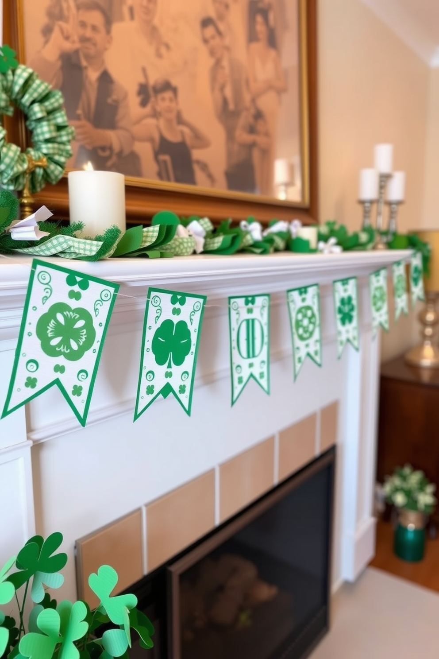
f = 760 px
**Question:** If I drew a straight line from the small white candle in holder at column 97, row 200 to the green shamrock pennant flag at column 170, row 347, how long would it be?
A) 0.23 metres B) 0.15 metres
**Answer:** A

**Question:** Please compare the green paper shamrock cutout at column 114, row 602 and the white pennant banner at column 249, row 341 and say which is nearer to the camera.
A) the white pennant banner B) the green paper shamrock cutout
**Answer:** B

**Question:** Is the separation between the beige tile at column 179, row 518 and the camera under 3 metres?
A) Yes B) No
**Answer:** A

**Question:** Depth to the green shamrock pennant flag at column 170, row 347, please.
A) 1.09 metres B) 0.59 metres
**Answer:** A

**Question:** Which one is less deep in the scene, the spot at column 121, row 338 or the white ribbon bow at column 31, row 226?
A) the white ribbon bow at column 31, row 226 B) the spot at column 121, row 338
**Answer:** A

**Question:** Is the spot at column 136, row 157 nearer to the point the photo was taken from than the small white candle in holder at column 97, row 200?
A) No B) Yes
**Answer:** A

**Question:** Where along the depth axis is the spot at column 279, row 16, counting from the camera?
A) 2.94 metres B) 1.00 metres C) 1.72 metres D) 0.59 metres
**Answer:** C

